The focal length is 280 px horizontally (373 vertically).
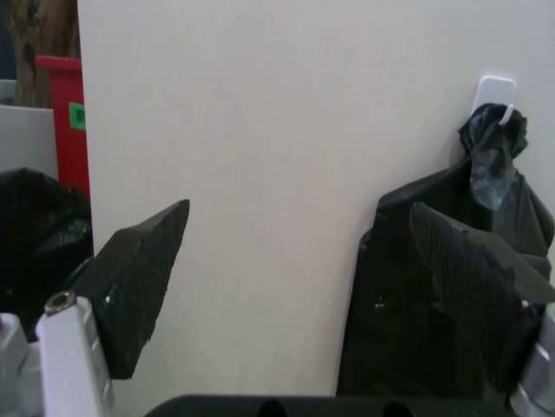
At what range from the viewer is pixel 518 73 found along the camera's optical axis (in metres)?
0.398

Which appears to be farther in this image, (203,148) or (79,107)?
(79,107)

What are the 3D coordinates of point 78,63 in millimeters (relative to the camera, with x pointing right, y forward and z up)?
(-389, 552, 216)

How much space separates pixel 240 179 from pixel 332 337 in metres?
0.272

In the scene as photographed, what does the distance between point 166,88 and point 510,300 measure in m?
0.450

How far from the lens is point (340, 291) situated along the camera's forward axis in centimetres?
49.2

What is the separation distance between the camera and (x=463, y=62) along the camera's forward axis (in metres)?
0.399

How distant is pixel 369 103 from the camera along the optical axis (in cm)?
41.9

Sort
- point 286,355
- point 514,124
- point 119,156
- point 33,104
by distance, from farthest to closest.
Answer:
point 33,104 → point 286,355 → point 119,156 → point 514,124

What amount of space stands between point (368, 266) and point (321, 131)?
6.98 inches

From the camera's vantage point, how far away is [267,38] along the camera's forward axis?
40.5 centimetres

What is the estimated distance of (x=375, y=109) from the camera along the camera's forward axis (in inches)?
16.55

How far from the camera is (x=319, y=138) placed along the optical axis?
0.434 metres

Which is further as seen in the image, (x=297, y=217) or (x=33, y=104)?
(x=33, y=104)

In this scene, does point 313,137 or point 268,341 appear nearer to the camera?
point 313,137

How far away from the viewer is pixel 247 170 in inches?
17.78

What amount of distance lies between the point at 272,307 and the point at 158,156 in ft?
0.897

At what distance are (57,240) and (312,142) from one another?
1.500ft

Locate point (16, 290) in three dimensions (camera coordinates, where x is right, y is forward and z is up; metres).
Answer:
(-0.404, 0.436, -0.094)

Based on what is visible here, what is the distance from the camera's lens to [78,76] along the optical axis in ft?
1.851

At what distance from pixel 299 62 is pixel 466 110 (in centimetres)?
25.4

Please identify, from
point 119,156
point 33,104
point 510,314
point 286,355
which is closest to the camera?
point 510,314

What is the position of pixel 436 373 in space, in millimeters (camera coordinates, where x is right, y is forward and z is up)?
(277, 479, -209)
